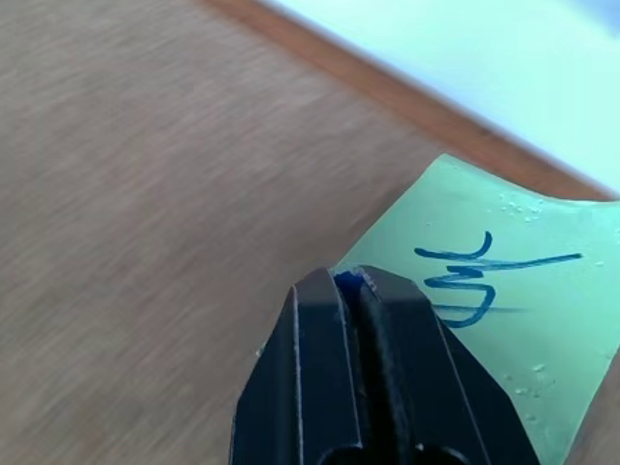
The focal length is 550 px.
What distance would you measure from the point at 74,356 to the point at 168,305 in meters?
0.03

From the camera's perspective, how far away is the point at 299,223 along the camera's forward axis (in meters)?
0.18

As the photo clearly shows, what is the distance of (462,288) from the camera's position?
152 mm

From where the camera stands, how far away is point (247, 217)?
178 millimetres

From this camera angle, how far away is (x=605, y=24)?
0.864 feet

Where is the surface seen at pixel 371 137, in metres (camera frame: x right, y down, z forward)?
(0.022, -0.034, 0.203)

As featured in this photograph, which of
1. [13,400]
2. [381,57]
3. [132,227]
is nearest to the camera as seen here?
[13,400]

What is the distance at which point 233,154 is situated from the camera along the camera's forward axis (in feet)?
0.64

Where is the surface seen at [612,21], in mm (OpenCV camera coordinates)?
(140, -98, 264)

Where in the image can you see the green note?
(518,291)

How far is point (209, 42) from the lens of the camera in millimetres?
226

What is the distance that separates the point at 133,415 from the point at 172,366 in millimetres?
17

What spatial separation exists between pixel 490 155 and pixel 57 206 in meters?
0.15

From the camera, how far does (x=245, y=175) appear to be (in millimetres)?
189

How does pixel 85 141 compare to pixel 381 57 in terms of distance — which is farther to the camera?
pixel 381 57

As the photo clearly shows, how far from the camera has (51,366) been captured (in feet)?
0.48

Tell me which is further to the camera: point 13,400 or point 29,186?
point 29,186

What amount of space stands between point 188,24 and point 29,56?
6.6cm
